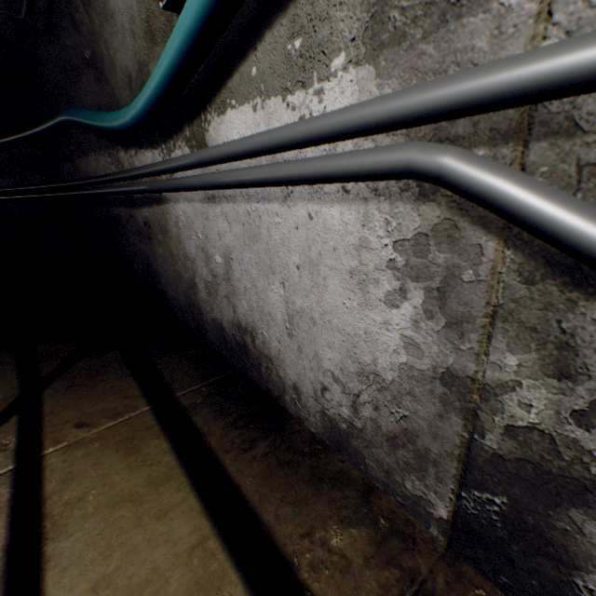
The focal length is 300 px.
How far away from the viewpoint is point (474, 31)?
0.51 m

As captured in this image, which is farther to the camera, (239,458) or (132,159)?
(132,159)

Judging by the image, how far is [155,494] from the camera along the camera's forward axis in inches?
42.1

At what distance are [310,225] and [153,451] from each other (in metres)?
1.13

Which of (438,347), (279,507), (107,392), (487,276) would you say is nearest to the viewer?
(487,276)

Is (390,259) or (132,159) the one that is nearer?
(390,259)

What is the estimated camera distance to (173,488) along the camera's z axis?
109 centimetres

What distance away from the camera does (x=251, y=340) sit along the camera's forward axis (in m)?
1.56

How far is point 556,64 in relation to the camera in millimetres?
385

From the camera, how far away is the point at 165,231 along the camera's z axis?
6.81 ft

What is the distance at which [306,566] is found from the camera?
2.78 feet

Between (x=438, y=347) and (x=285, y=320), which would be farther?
(x=285, y=320)

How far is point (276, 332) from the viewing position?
4.40ft

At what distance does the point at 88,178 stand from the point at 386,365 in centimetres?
298

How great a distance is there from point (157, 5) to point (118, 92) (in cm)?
84

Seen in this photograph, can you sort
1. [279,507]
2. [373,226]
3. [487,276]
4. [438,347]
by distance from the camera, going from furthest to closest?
[279,507] → [373,226] → [438,347] → [487,276]

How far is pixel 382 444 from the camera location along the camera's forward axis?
986 mm

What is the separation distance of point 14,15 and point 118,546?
3429 mm

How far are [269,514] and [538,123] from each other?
1.22m

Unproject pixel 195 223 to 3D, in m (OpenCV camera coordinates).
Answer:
(-0.59, -0.43, 1.69)

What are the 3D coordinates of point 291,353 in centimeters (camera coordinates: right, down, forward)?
(-3, 24, 128)

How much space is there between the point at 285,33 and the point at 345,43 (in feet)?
0.77

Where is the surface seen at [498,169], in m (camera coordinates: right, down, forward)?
(0.32, -0.20, 0.47)
